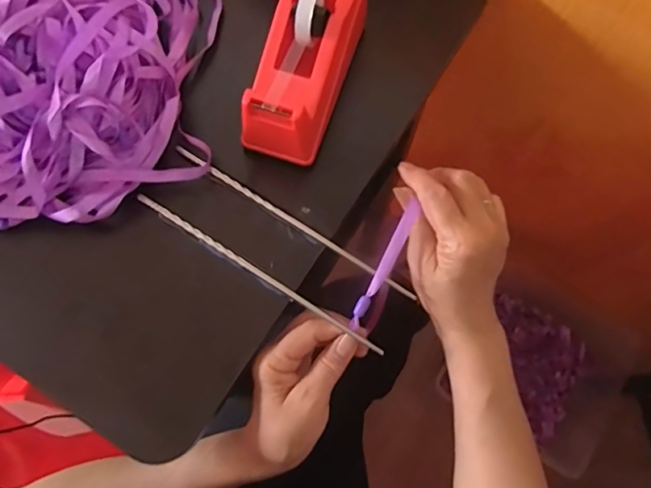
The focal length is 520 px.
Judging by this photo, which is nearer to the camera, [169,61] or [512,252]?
[169,61]

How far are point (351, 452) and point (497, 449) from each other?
32.3 centimetres

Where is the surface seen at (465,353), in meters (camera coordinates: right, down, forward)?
(0.104, 0.082, 0.387)

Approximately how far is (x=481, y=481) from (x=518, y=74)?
44.2cm

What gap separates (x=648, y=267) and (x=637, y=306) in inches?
5.14

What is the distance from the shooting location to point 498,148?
741 mm

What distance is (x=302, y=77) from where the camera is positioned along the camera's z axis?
14.79 inches

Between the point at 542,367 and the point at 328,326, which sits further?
the point at 542,367

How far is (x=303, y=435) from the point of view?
37.2 cm

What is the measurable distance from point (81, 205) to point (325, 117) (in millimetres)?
194

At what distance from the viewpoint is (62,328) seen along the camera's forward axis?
42.8 cm

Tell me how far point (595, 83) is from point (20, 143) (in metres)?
0.55

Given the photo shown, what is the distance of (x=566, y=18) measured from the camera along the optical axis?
0.50m

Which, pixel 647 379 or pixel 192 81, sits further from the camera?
pixel 647 379

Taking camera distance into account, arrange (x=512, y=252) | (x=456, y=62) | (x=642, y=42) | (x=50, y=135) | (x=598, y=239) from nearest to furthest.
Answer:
(x=50, y=135) → (x=642, y=42) → (x=456, y=62) → (x=598, y=239) → (x=512, y=252)

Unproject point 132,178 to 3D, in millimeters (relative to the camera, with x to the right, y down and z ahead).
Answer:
(-149, -51, 405)

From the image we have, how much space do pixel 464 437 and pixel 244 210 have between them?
0.24 meters

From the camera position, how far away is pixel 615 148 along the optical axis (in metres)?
0.62

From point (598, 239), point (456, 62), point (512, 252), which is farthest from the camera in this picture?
point (512, 252)

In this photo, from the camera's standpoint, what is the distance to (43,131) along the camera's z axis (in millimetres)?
374

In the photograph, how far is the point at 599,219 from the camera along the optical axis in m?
0.81

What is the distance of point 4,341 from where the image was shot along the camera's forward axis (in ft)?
1.40

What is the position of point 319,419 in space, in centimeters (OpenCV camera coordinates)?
(-0.4, 12.6, 37.5)
